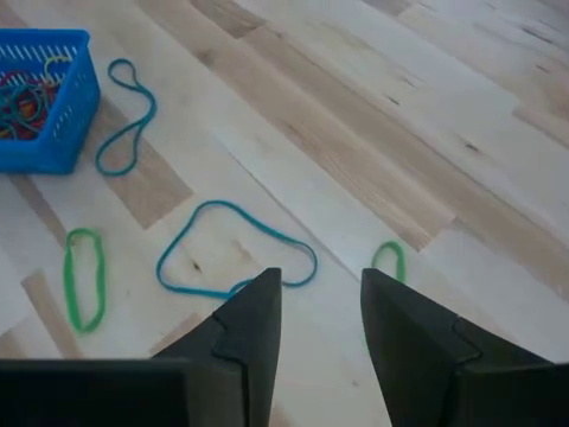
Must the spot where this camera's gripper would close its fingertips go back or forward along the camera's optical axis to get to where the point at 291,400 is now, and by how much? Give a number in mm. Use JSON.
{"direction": "forward", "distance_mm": 121}

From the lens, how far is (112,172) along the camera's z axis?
0.310m

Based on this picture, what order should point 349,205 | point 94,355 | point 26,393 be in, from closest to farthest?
1. point 26,393
2. point 94,355
3. point 349,205

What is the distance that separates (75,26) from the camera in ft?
1.297

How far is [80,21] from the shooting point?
0.398 metres

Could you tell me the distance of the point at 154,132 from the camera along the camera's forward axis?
1.072 ft

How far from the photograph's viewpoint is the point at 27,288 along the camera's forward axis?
0.876ft

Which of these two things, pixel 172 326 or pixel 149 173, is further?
pixel 149 173

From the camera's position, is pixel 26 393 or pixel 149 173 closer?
pixel 26 393

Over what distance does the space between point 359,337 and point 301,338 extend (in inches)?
1.46

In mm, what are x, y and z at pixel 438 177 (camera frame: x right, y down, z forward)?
(118, -28, 296)

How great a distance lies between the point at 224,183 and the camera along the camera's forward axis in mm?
301

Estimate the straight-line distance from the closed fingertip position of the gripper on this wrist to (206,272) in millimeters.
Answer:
173

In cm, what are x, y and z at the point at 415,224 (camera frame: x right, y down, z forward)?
(9.5, 0.8, 27.9)

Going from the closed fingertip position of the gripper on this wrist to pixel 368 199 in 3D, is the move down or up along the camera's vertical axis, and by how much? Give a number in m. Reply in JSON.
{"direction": "up", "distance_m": 0.029}

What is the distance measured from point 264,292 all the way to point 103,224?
241 millimetres

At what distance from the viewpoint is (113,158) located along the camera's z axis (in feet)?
1.037

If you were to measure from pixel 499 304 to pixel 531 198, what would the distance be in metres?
0.090

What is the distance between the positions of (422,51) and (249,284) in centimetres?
34.4

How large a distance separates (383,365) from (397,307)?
17 mm

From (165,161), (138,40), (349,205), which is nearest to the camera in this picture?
(349,205)

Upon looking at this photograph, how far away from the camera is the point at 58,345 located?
0.815ft

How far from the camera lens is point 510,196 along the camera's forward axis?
286 millimetres

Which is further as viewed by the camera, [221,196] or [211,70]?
[211,70]

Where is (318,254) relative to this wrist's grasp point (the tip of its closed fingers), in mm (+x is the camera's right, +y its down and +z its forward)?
(13, 10, 162)

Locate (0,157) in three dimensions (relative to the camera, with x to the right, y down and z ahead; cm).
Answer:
(-20.7, -4.1, 27.8)

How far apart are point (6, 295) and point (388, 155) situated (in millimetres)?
298
